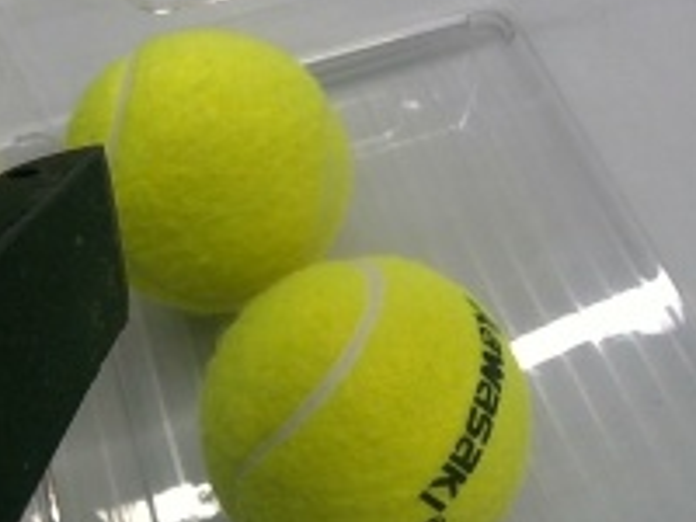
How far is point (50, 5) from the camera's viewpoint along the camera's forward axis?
215 millimetres

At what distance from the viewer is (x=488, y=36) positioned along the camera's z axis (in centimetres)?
24.1

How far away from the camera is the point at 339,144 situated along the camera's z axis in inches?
6.83

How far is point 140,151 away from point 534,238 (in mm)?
111

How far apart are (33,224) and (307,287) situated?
0.073 meters

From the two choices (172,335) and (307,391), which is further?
(172,335)

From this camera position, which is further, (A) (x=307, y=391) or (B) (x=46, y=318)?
(A) (x=307, y=391)

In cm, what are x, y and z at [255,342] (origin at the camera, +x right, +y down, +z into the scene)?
(-1.7, 1.5, 14.4)

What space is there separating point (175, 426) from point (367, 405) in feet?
0.232

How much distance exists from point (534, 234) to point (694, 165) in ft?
0.193

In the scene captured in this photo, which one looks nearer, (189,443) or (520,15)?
(189,443)

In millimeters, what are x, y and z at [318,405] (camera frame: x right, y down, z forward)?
(-5, 25, 134)

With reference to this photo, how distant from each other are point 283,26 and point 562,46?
0.090 metres

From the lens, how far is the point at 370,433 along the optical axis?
0.133 m

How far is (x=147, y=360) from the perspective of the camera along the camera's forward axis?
7.61 inches

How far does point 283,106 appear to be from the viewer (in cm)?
15.9

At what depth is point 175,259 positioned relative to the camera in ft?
0.519

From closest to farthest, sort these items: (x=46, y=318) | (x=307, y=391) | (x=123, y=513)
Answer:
1. (x=46, y=318)
2. (x=307, y=391)
3. (x=123, y=513)

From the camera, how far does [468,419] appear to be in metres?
0.139

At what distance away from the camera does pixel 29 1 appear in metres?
0.212

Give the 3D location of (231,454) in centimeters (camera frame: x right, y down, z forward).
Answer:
(-2.1, 3.6, 14.3)

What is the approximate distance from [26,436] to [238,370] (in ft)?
0.226

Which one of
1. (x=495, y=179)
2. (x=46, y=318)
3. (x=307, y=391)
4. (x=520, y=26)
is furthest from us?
(x=520, y=26)
